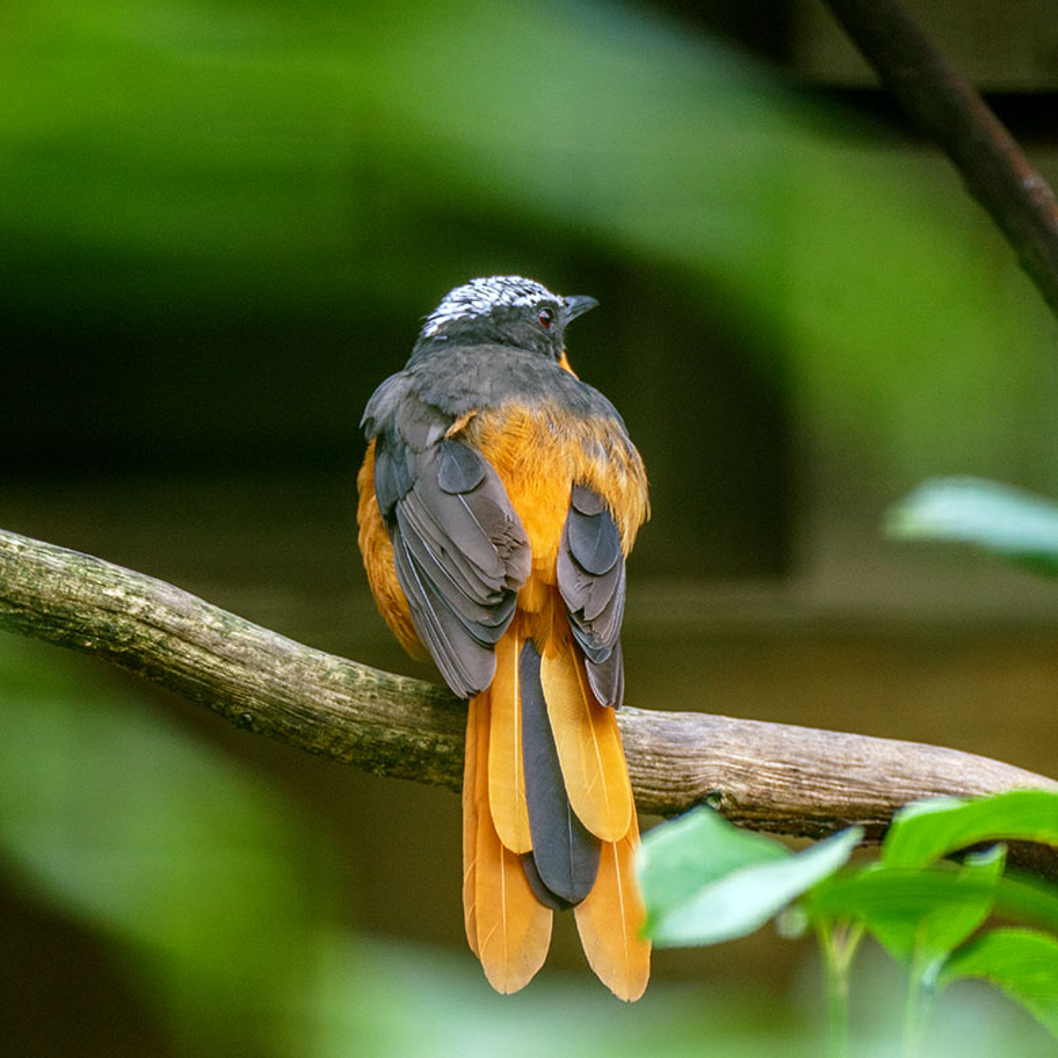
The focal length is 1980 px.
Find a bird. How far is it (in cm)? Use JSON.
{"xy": [520, 612], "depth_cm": 49.6}
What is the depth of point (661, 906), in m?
0.245
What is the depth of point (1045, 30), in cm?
69.8
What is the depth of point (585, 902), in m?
0.434
